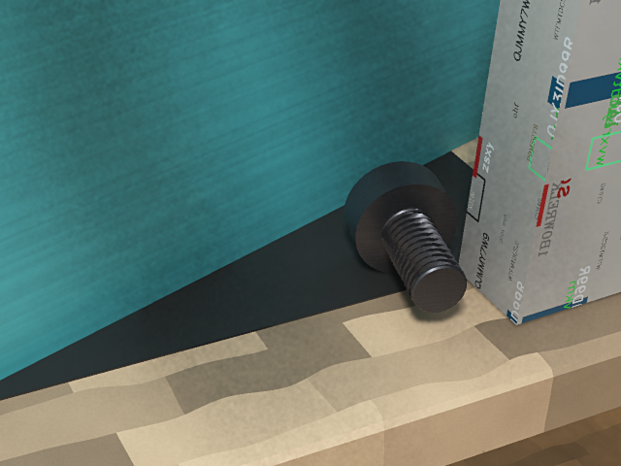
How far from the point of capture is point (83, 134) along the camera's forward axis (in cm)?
34.9

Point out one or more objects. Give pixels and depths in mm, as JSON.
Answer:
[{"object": "bolt", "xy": [408, 231], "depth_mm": 404}]

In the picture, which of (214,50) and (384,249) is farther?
(384,249)

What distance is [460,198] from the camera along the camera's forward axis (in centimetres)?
47.6

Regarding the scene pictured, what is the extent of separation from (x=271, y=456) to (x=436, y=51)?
0.632ft

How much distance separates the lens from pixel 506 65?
378 millimetres

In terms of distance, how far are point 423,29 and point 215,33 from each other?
0.112 metres

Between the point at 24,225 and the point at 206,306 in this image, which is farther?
the point at 206,306

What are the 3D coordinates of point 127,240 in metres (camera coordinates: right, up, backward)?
(-0.060, -0.002, -0.382)

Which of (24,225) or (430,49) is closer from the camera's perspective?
(24,225)

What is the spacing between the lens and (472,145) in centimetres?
51.5

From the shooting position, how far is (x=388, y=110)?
460 mm

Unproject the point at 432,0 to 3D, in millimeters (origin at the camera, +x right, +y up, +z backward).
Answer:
(47, 89, -450)

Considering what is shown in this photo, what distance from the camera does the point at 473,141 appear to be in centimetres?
51.8

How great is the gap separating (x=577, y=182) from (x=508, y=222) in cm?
2.8

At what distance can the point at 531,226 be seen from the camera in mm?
386

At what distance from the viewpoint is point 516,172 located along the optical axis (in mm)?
386

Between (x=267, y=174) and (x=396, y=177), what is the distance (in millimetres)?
47
